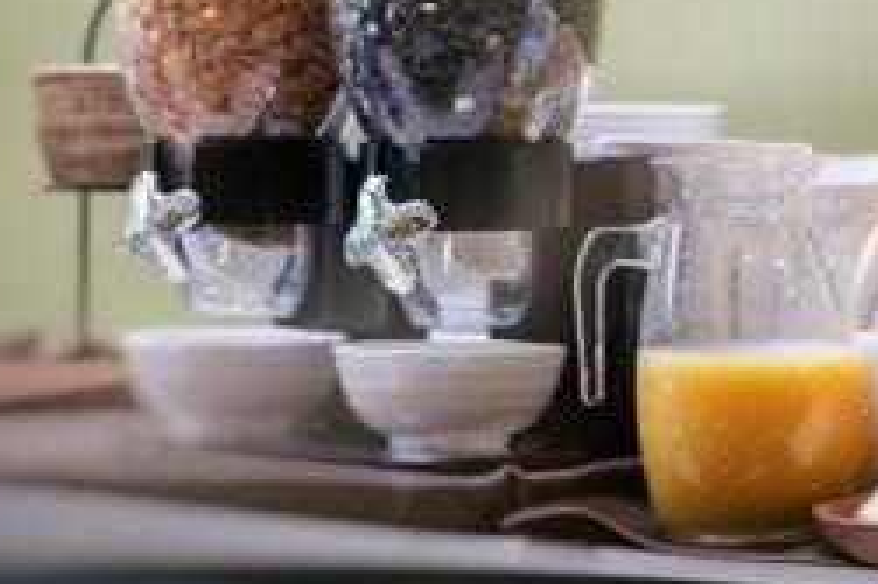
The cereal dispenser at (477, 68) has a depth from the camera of 2.327 meters.
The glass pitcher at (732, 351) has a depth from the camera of 2.250 meters.
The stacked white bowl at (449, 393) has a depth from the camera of 2.337 meters.
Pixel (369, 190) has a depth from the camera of 2.328 meters.
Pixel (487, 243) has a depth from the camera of 2.362 meters.
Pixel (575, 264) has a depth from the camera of 2.432 meters.
